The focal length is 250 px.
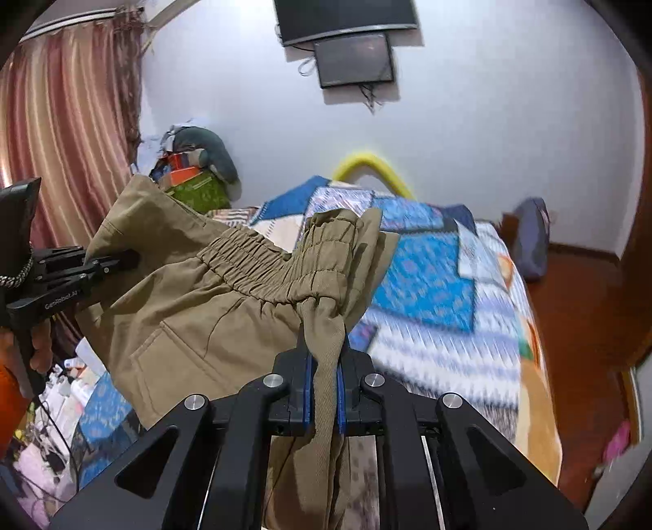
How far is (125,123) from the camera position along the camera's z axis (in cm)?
126.4

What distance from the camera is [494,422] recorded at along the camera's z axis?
0.203 metres

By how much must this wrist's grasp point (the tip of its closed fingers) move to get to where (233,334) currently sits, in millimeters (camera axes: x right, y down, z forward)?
(-60, 8, 36)

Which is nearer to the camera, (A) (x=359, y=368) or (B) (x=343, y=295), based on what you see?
(A) (x=359, y=368)

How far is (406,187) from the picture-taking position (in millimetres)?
1342

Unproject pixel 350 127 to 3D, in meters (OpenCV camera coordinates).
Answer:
(0.178, -0.794, 1.231)

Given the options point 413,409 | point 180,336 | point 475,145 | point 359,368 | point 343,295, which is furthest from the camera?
point 475,145

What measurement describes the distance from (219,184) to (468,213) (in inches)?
61.61

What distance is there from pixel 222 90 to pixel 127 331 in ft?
5.660

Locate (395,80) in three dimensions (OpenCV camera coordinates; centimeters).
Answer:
(39.8, -98.0, 98.5)

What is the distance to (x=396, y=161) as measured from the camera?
4.157 ft

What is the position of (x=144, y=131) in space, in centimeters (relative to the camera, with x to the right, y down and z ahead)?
(-146.9, -116.6, 149.7)

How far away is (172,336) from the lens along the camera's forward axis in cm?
16.5

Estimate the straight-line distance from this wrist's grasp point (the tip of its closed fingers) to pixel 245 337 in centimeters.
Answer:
6.2

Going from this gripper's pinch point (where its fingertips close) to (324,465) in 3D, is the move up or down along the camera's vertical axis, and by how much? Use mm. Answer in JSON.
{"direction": "down", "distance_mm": 34}

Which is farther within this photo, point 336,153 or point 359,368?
point 336,153

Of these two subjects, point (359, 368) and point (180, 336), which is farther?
point (180, 336)

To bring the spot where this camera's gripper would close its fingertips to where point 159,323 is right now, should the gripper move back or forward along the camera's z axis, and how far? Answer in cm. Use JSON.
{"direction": "forward", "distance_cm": 4.5}

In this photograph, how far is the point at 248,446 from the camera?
0.159ft

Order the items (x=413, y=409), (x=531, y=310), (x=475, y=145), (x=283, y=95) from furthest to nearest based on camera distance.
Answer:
(x=283, y=95) → (x=475, y=145) → (x=531, y=310) → (x=413, y=409)

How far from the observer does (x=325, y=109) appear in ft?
3.958

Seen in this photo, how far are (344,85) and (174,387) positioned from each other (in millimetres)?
1395

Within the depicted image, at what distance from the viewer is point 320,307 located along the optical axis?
11.5 centimetres

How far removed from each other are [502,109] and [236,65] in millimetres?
1574

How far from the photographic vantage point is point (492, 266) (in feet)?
1.353

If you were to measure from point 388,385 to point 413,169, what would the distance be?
1.428 meters
